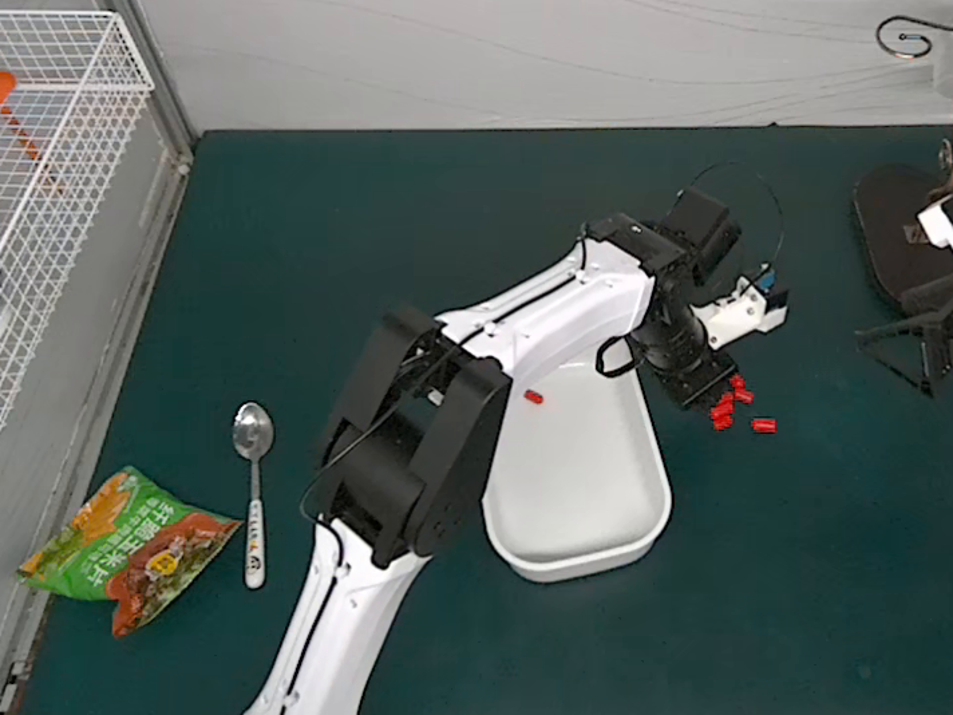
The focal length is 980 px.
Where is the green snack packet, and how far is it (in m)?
(134, 546), 0.858 m
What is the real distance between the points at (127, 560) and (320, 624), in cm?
33.7
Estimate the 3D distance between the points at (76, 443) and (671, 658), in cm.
64.9
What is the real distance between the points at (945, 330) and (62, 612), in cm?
78.2
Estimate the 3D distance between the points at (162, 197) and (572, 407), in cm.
61.8
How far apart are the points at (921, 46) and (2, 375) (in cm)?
73.8
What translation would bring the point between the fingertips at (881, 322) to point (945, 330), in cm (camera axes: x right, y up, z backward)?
2.0, 0.4, 9.8
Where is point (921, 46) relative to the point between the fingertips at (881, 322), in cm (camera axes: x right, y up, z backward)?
4.2, 23.6, -2.6
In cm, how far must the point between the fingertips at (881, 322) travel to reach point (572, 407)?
32.9
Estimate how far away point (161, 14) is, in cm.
111.6
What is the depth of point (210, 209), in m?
1.19
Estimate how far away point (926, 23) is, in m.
0.90
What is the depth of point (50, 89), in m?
0.82
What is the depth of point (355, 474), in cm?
58.5
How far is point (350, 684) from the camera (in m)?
0.64
